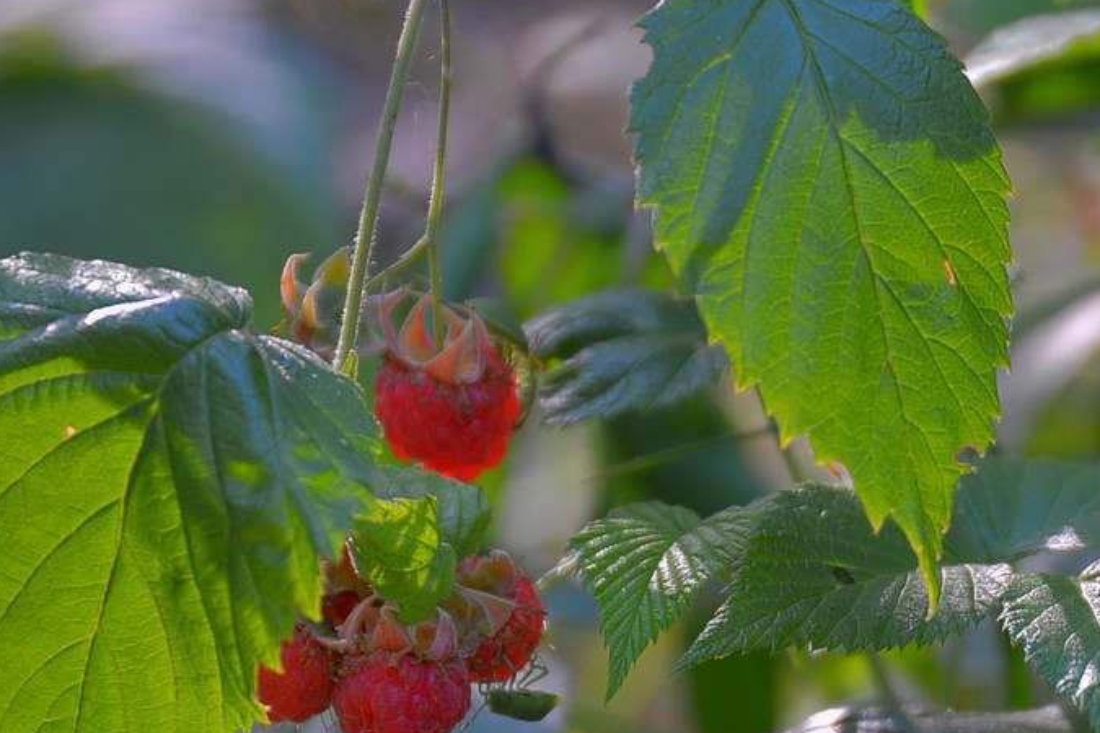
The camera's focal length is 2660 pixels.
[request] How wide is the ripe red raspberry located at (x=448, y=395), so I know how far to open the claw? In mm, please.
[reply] I'd estimate 13 mm.
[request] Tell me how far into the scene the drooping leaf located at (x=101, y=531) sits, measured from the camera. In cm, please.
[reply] The drooping leaf located at (x=101, y=531) sits about 22.9 cm away.
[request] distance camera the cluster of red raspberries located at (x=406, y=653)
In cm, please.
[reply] The cluster of red raspberries located at (x=406, y=653) sits about 24.2 cm away.
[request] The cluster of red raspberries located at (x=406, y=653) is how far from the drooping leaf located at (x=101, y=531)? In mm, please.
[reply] Somewhere around 29 mm.
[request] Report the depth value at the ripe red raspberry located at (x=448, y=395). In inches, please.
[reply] Close to 9.7 in.
